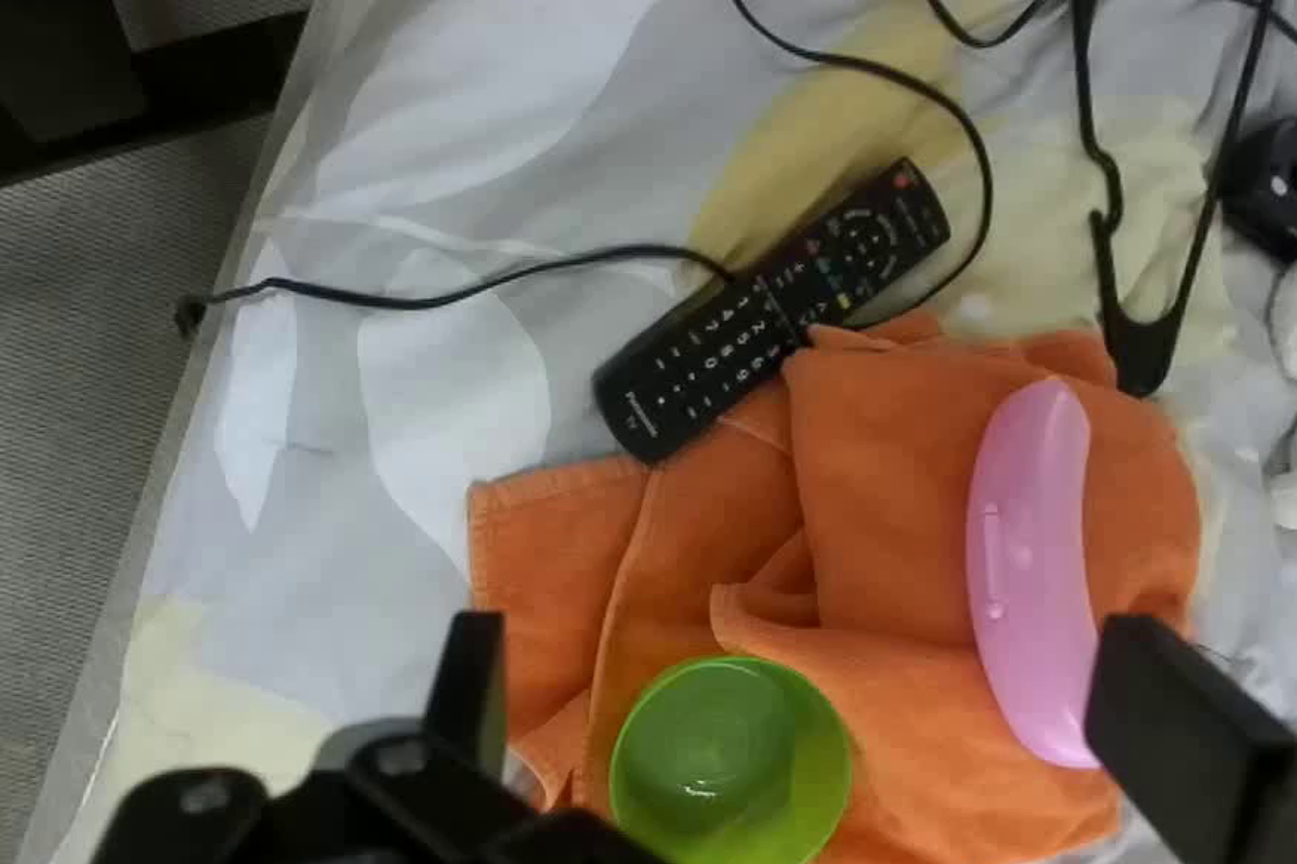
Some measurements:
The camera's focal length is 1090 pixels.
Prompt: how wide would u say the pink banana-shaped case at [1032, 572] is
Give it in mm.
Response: 52mm

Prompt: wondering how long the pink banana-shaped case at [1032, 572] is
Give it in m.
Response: 0.175m

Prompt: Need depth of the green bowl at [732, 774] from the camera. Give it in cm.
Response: 57.8cm

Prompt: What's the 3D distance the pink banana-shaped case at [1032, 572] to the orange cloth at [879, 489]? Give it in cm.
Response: 8.0cm

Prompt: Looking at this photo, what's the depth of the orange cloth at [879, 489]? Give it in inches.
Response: 20.5in

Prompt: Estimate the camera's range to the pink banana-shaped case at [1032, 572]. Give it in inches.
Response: 18.8in

